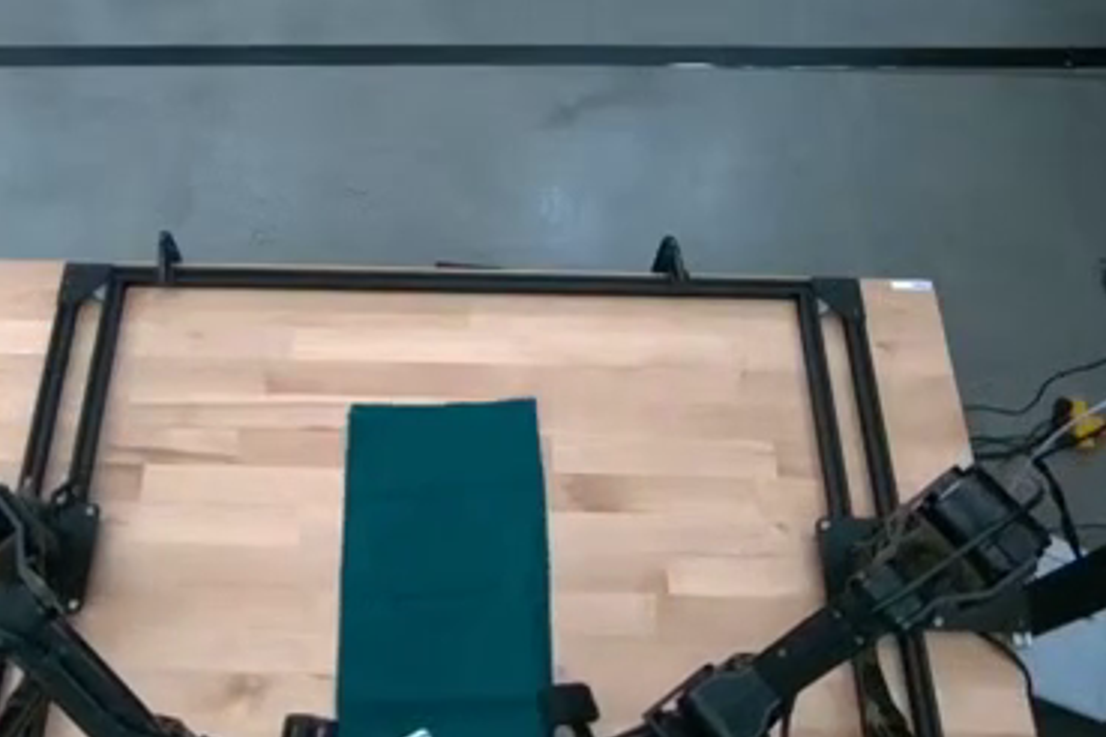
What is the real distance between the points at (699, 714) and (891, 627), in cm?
18.6
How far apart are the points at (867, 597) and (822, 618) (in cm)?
4.1
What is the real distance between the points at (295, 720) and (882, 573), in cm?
51.9
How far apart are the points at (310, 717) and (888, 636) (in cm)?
49.4
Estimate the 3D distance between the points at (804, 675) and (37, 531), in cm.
68.8
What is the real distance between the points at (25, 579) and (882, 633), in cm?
59.7
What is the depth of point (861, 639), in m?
0.684
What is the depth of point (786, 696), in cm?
73.8
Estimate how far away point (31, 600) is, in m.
0.646
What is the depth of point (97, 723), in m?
0.679
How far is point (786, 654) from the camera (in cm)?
72.9
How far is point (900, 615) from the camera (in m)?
0.663
